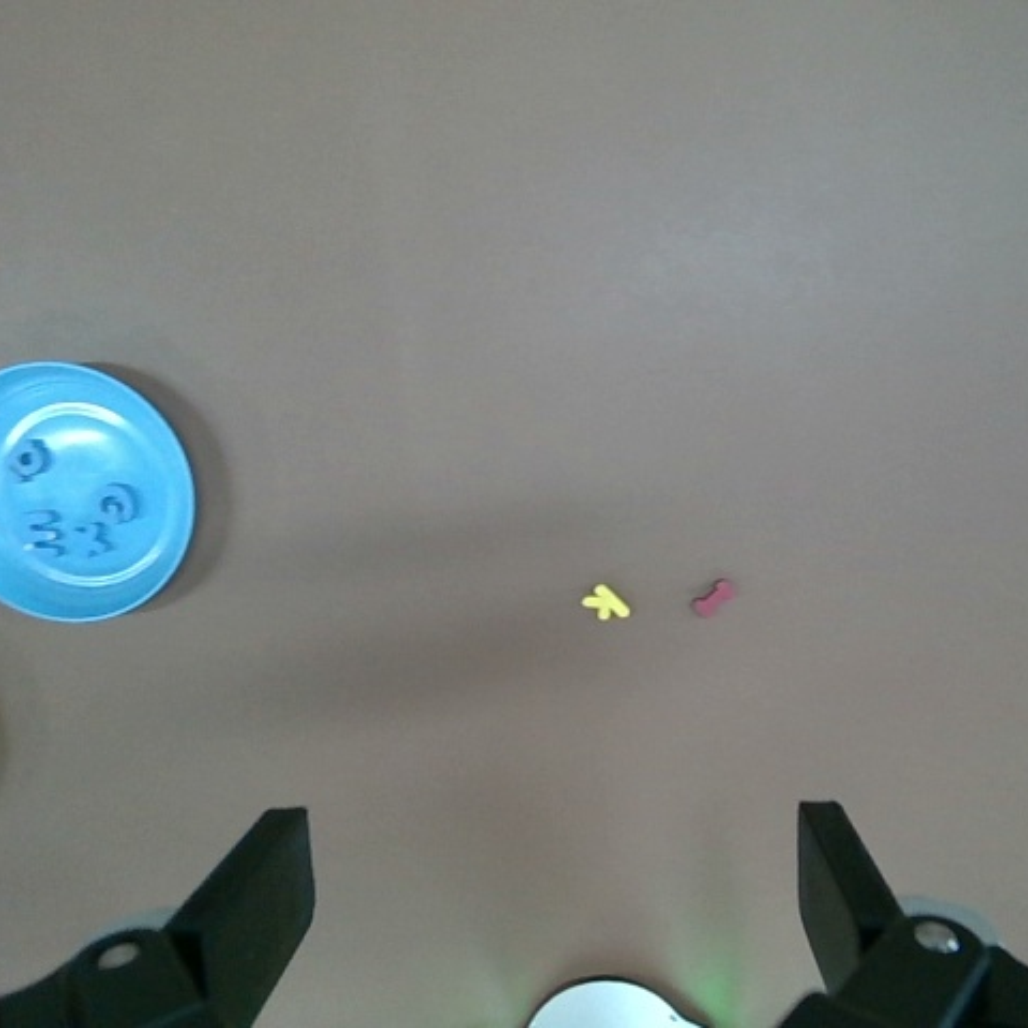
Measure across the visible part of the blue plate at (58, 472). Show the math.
Physical size ≈ 19.6 cm
Opposite edges: (61, 365), (61, 620)
Size in pixels = 620 - 365 = 255 px
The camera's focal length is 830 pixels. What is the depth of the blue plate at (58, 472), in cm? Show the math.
Depth = focal length · physical size / size in pixels = 830 · 19.6 / 255 = 63.8 cm
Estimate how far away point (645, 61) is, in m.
0.590
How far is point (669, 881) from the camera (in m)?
0.705
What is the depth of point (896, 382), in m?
0.631
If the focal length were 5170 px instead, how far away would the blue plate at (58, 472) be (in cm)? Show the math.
Depth = focal length · physical size / size in pixels = 5170 · 19.6 / 255 = 397.4 cm
